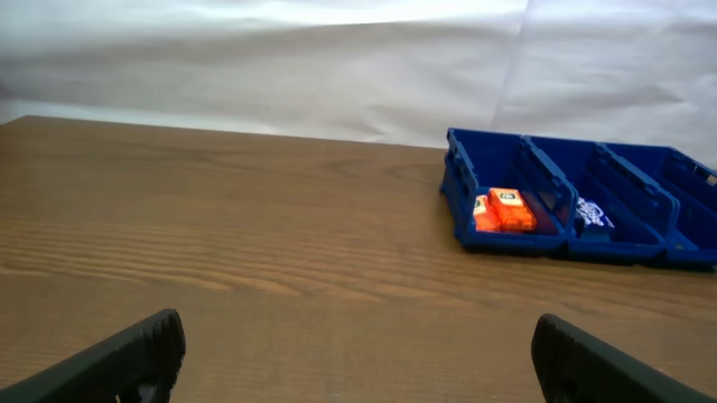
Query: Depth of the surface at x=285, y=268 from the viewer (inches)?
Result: about 13.9 inches
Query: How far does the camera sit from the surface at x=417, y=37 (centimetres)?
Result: about 52.8 centimetres
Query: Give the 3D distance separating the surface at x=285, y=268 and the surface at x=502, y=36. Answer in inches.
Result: about 17.6 inches
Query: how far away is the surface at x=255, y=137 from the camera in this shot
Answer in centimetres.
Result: about 61.0 centimetres
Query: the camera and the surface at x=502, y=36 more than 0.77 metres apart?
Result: no
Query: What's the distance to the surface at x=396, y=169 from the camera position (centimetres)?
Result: about 54.4 centimetres
